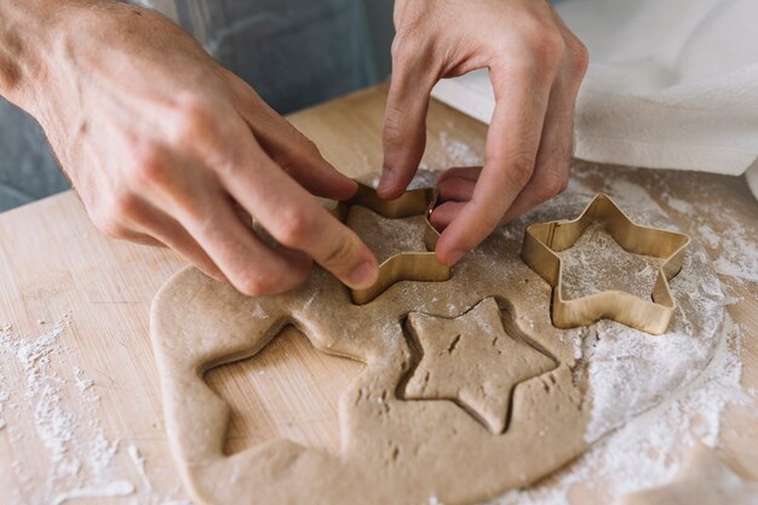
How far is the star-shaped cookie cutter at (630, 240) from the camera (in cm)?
32.9
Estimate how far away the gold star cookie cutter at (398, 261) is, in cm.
34.4
